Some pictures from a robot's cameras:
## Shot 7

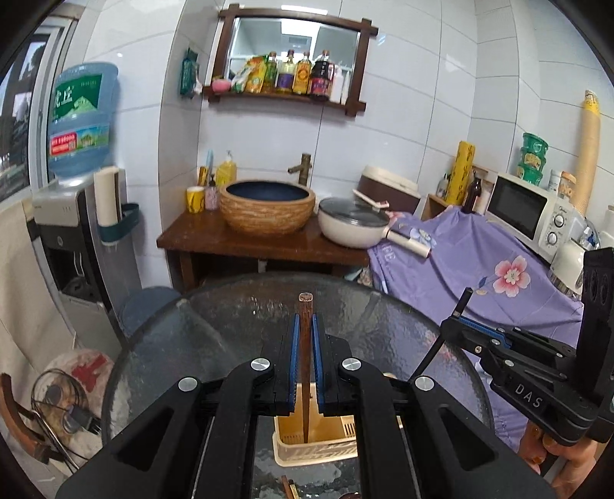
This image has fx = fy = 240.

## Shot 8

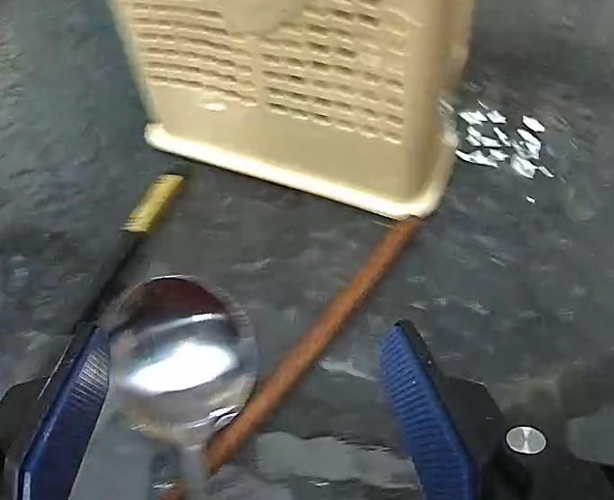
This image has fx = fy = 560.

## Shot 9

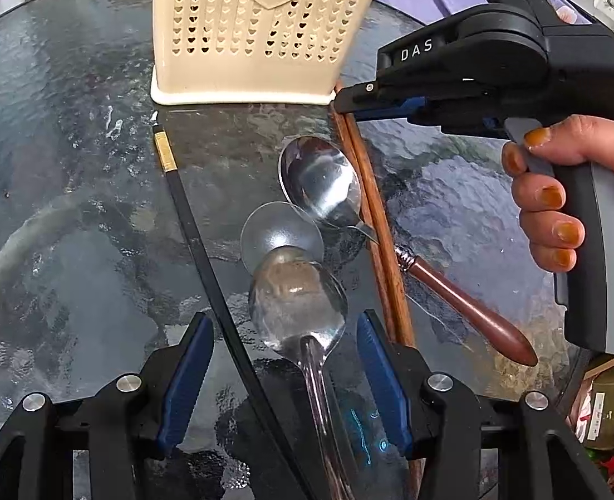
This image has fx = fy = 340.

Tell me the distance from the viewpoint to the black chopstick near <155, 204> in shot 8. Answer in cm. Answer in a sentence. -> The black chopstick near <155, 204> in shot 8 lies at roughly 21.9 cm from the camera.
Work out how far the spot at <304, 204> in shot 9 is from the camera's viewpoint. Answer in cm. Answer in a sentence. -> In camera coordinates, the spot at <304, 204> in shot 9 has a depth of 15.4 cm.
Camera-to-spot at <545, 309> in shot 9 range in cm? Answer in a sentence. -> The spot at <545, 309> in shot 9 sits 18.5 cm from the camera.
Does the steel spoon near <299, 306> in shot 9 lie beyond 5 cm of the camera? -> Yes
